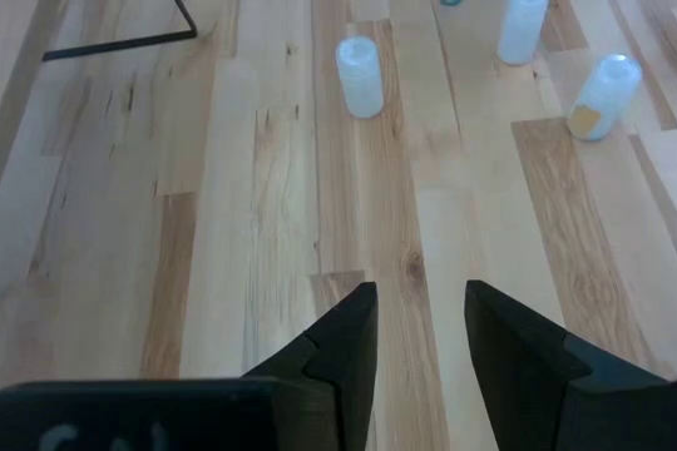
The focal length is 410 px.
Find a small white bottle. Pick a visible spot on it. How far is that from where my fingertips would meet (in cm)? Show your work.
Where the fingertips would meet: pixel (421, 302), depth ≈ 11.0 cm
Small white bottle: pixel (356, 51), depth ≈ 30.5 cm
Forward = object depth − fingertip depth = 30.5 − 11.0 = 19.5 cm
Right of the fingertips ≈ -3.1 cm
Down from the fingertips ≈ -15.4 cm
Straight-line distance = √(forward² + right² + down²) = √(19.5² + (-3.1)² + (-15.4)²) = 25.0 cm
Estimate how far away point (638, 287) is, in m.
0.278
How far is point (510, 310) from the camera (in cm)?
8.6
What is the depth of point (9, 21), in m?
0.210
